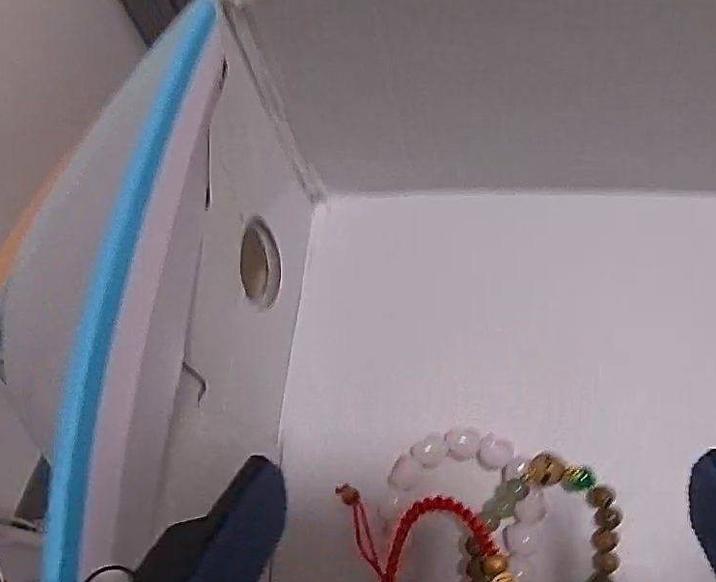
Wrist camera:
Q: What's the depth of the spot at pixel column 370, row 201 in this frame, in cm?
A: Roughly 26.8 centimetres from the viewpoint.
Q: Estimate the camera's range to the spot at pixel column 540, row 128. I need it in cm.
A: It's roughly 21.7 centimetres from the lens.
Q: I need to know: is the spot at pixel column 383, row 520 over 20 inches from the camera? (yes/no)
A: no
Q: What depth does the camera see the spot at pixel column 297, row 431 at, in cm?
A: Approximately 22.9 centimetres.
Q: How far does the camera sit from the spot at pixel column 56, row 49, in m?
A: Roughly 0.645 metres.
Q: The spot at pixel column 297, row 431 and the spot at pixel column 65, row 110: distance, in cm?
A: Roughly 66.6 centimetres in a straight line.
